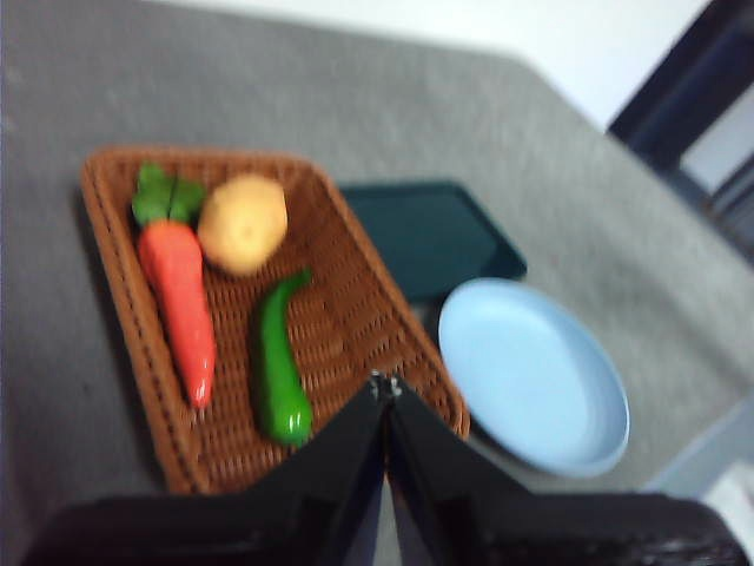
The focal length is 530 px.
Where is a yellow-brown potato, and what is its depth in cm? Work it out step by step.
Pixel: (244, 223)
Endpoints: (242, 173), (242, 275)
Apparent size = 275 - 173 = 102 px
Real size: about 8.0 cm
Distance from the camera = focal length * real size / apparent size = 530 * 8.0 / 102 = 41.6 cm
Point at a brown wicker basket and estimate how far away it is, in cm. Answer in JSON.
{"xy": [131, 342], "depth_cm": 29.9}
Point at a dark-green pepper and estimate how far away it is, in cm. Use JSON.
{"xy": [277, 367], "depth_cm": 34.4}
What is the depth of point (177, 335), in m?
0.333
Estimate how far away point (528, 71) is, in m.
1.075
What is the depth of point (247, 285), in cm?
41.7
